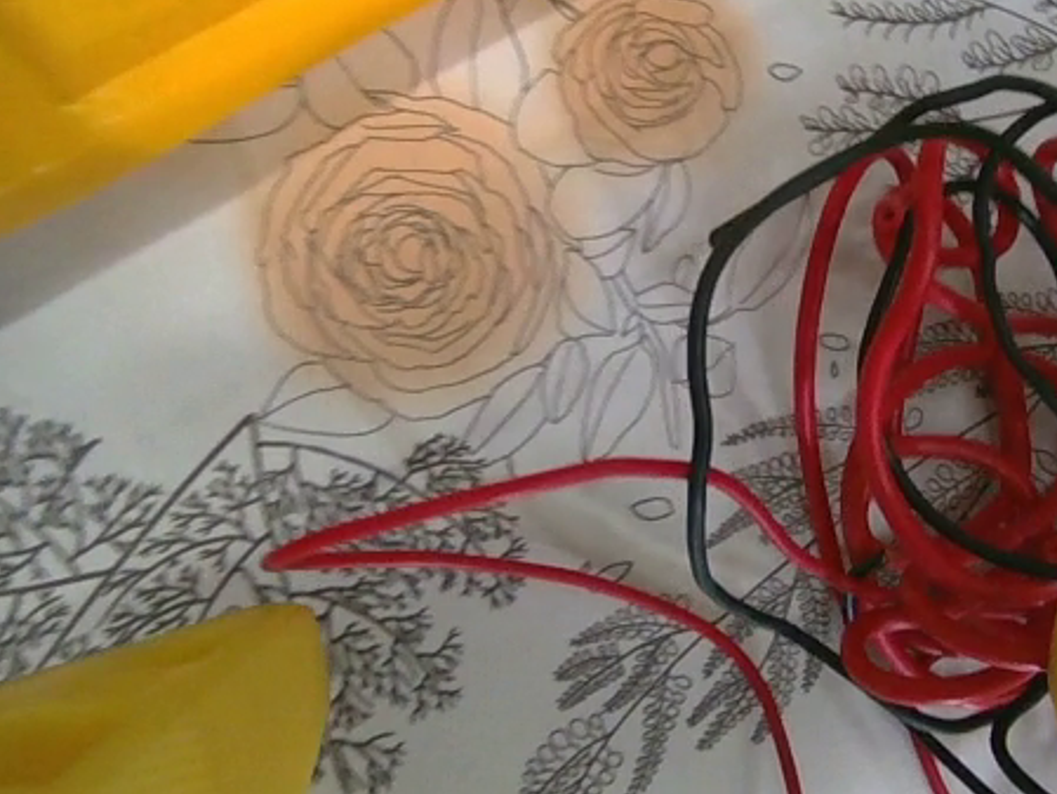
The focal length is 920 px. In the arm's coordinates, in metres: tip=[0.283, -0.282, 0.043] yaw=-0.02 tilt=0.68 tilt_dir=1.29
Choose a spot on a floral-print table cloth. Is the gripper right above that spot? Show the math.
Floral-print table cloth: at (406, 286)
Where the gripper would land: (641, 610)
Offset right in the image: about -0.031 m
Offset up in the image: about 0.042 m
Image right, in the arm's axes = (cos(yaw), sin(yaw)) = (cos(-0.02), sin(-0.02)) = (1.000, -0.020)
Image up, in the arm's axes = (-sin(yaw), cos(yaw)) = (0.020, 1.000)
Move = offset right * image right + offset up * image up = -0.031 * (1.000, -0.020) + 0.042 * (0.020, 1.000) = (-0.030, 0.043) m
Target = tip + move = (0.283, -0.282) + (-0.030, 0.043) = (0.253, -0.239) m
Distance to move = sqrt((-0.030)^2 + 0.043^2) = 0.052 m
Lined up (within 0.02 m)? 0.052 >= 0.02, so no
